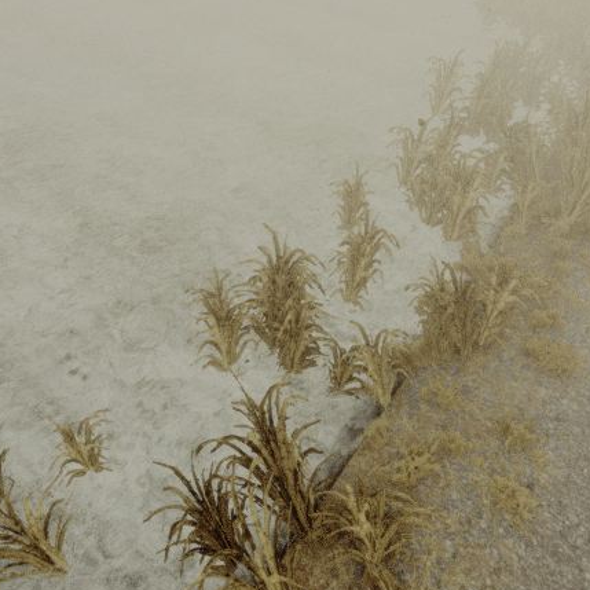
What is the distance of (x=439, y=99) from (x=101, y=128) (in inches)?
349

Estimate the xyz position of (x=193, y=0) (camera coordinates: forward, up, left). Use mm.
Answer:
(19191, 13726, 4752)

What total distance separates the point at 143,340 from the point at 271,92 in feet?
31.2

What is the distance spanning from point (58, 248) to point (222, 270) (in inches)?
119

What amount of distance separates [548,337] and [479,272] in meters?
1.42

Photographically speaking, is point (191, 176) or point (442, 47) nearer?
point (191, 176)

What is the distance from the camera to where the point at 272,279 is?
5.48m

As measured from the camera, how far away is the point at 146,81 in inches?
511

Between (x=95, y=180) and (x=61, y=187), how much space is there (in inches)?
27.4

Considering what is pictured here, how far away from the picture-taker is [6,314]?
266 inches

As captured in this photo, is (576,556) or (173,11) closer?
(576,556)

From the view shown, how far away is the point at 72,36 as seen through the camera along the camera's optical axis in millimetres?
15279

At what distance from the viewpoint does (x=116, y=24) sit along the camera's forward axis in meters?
16.5

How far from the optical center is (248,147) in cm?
1066

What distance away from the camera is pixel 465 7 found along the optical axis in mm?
20165

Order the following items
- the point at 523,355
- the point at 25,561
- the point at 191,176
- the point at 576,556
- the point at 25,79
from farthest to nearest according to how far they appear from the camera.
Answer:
the point at 25,79 > the point at 191,176 > the point at 523,355 > the point at 576,556 > the point at 25,561

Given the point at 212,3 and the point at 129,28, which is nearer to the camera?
the point at 129,28

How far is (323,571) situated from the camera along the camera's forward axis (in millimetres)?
4497

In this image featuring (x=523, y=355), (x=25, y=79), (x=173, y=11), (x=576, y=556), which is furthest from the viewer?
(x=173, y=11)

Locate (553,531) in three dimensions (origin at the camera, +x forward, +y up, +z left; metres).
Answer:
(4.77, -2.37, -2.62)

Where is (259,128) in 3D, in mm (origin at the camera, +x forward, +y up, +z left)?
(11372, 4478, 968)

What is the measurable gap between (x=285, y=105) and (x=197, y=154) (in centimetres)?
370

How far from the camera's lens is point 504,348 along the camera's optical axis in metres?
5.73
